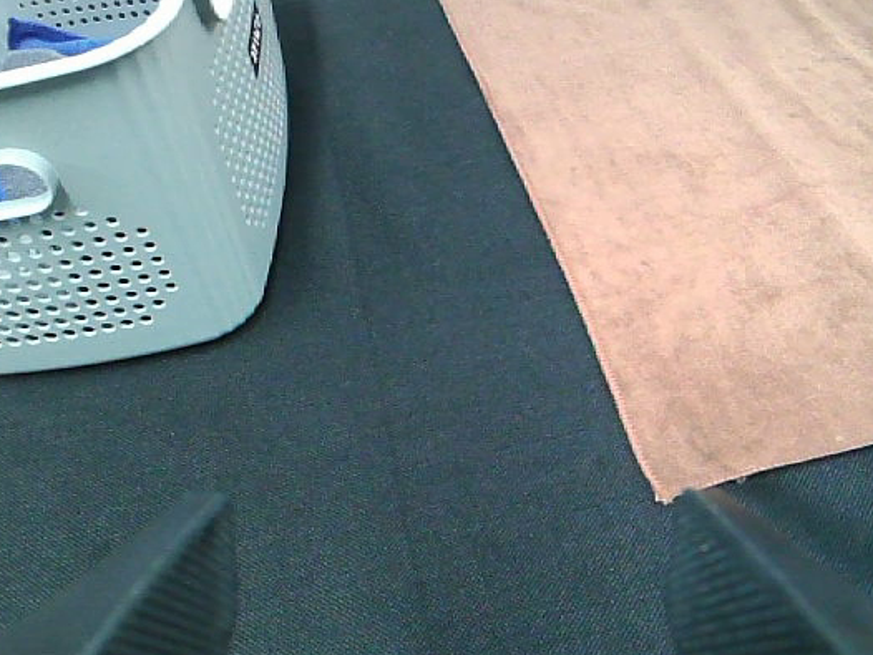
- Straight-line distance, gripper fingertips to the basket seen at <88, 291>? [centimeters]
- Distance from the fingertips to the basket seen at <88, 291>: 36.0 cm.
